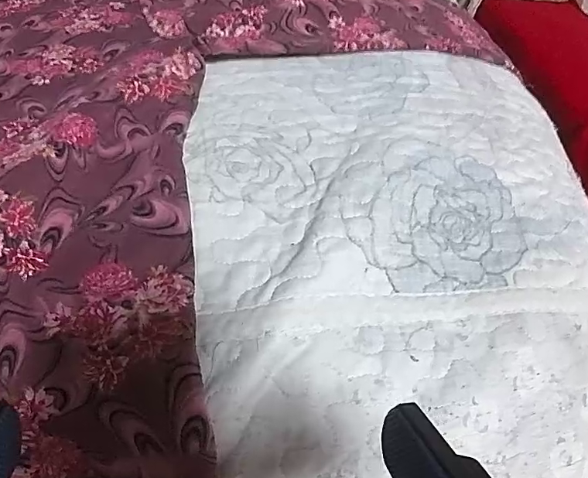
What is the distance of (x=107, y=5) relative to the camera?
33.4 cm

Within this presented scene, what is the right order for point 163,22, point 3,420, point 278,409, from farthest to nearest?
point 163,22
point 278,409
point 3,420

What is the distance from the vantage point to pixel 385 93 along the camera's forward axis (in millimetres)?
307

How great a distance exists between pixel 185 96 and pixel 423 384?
20.7cm

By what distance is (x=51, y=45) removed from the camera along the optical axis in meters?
0.291

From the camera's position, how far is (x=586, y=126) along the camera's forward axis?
0.424m

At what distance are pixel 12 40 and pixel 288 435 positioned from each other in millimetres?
327

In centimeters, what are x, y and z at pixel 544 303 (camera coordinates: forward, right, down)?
(23.5, 13.9, 3.2)

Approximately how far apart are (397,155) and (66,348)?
0.204 meters

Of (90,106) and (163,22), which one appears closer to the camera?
(90,106)

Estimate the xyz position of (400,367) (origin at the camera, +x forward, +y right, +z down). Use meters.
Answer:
(0.206, 0.049, 0.056)

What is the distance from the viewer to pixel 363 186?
0.837 ft

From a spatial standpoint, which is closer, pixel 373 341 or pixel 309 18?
pixel 373 341

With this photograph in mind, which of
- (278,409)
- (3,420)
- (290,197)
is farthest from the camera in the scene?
(290,197)

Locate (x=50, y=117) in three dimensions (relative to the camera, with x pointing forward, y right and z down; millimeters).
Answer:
(243, -137, -73)

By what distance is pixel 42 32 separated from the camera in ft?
0.987

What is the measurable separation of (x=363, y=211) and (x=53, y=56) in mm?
229

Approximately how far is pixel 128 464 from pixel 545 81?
54.6 centimetres

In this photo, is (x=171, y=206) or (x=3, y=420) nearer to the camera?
(x=3, y=420)

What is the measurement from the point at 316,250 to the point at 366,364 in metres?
0.059

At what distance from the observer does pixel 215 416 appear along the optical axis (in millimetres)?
183

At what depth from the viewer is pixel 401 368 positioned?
0.675 feet

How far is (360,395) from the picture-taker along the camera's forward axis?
197 millimetres
